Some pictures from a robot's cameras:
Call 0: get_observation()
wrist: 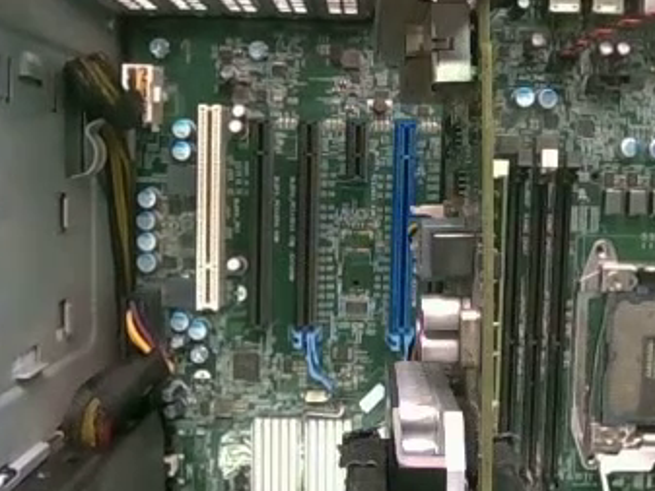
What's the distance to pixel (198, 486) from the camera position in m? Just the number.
0.345
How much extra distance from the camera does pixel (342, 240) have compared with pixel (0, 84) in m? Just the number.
0.102
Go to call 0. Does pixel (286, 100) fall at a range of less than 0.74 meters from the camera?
yes
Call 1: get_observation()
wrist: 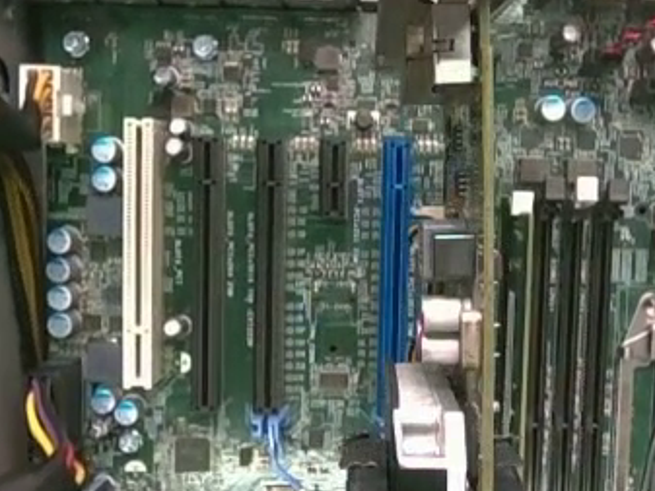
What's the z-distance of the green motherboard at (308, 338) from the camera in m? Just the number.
0.258
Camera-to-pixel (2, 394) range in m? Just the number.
0.249
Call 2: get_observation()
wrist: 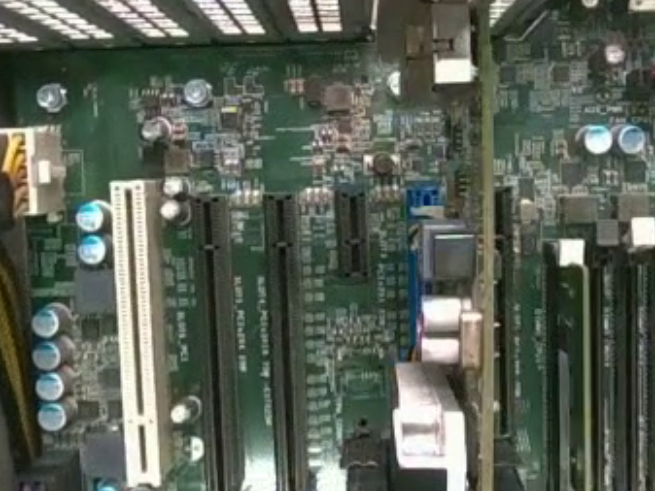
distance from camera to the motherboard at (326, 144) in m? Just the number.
0.222
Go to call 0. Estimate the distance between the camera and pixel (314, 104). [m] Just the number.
0.329
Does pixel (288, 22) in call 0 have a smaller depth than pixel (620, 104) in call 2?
no
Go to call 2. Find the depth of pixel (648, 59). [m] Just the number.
0.216
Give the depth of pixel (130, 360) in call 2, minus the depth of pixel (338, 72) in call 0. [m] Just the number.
-0.110
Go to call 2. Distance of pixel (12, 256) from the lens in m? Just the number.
0.217
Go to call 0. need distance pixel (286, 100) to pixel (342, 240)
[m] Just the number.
0.065
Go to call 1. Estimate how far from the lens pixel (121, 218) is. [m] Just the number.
0.252
